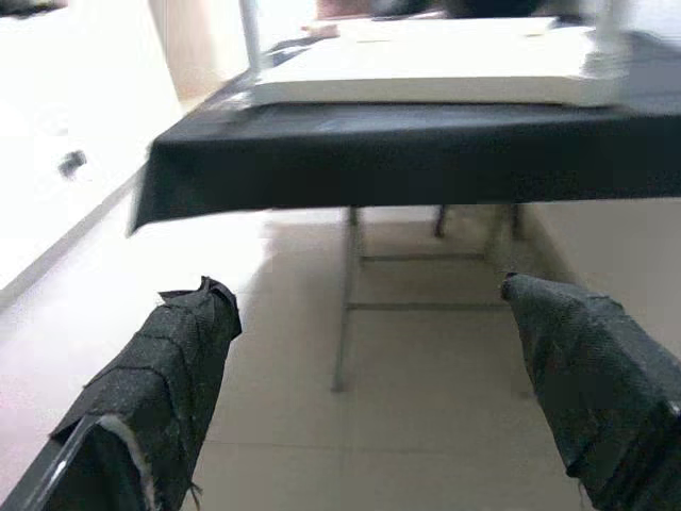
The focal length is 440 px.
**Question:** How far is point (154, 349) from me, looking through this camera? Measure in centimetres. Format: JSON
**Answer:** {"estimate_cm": 7.0}

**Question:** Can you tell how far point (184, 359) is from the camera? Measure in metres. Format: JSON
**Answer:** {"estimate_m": 0.073}

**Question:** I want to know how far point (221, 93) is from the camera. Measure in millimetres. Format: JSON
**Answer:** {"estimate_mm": 724}

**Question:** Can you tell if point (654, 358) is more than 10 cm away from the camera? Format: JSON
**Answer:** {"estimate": false}

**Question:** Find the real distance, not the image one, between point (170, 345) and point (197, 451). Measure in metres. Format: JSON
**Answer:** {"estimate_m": 0.023}

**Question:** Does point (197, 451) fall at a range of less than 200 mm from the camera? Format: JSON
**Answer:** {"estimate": true}

